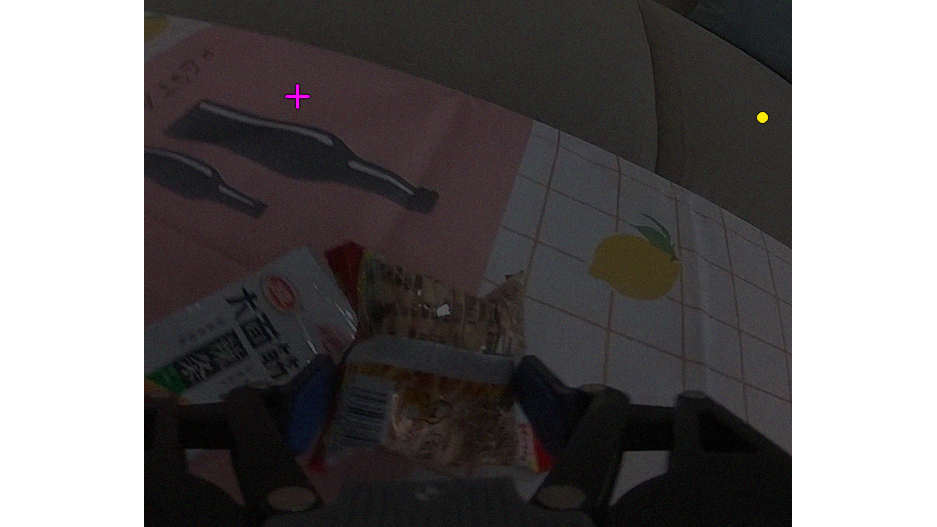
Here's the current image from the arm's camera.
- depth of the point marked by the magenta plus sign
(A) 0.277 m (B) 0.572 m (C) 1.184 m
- (A)
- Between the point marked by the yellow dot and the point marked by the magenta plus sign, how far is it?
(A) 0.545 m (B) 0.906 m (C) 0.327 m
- (A)
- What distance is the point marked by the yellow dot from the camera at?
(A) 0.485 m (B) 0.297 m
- (A)
